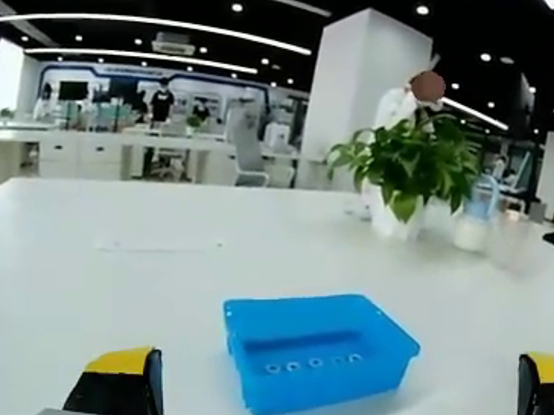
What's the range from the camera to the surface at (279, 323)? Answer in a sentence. The z-distance from the camera to the surface at (279, 323) is 13.3 inches.
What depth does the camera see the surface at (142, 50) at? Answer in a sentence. The camera sees the surface at (142, 50) at a depth of 185.3 inches.
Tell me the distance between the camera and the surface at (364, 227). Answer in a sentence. In this image, the depth of the surface at (364, 227) is roughly 33.9 inches.
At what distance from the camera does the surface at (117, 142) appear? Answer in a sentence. Measured from the camera, the surface at (117, 142) is 92.5 inches away.
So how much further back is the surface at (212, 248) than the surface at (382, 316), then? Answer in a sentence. Seen from the camera, the surface at (212, 248) lies further off than the surface at (382, 316) by about 10.6 inches.
